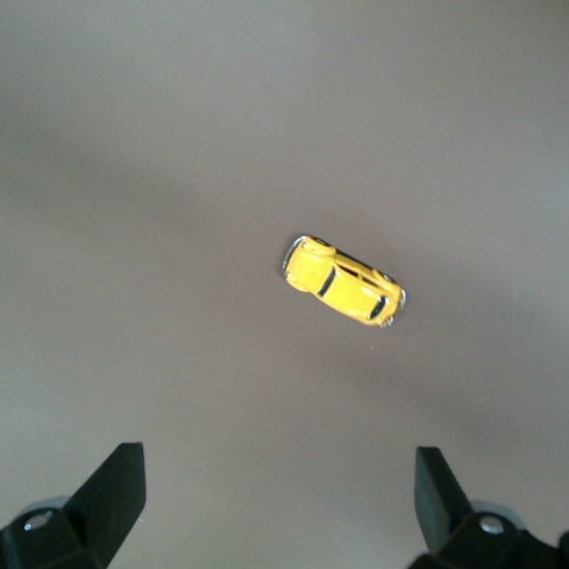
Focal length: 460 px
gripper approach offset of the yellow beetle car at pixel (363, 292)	0.23 meters
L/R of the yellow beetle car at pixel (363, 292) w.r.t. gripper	right
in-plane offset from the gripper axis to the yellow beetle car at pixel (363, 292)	0.05 meters right; 0.03 meters up
